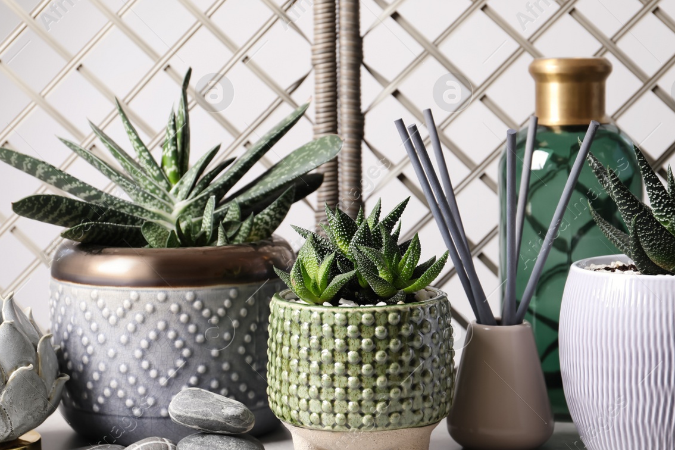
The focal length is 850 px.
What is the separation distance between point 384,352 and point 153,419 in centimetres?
19

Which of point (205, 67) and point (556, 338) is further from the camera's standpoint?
point (205, 67)

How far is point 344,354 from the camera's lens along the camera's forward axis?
1.79 feet

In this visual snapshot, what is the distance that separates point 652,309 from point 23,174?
2.97 feet

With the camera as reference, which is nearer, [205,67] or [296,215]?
[205,67]

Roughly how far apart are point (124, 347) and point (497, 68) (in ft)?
1.34

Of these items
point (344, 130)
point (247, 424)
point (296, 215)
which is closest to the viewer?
point (247, 424)

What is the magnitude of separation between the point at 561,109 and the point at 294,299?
0.27 meters

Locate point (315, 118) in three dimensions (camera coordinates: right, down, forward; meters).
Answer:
(-0.02, -0.10, 0.77)

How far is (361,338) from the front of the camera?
0.54 meters

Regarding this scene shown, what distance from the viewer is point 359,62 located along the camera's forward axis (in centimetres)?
76

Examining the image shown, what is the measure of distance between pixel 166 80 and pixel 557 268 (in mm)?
616

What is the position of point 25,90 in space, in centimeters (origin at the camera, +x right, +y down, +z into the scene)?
(-29, -12, 78)

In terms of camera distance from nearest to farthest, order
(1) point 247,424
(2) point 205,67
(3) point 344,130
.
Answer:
1. (1) point 247,424
2. (3) point 344,130
3. (2) point 205,67

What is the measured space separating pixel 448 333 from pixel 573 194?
180mm

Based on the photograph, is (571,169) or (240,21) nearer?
(571,169)

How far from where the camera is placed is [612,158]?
669 millimetres

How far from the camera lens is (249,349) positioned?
0.63 meters

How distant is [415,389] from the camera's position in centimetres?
55

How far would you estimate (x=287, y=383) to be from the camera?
1.85 ft

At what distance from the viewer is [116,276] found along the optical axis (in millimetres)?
609

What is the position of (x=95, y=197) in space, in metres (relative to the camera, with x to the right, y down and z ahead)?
(-0.19, -0.02, 0.66)

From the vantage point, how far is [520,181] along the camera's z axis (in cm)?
68
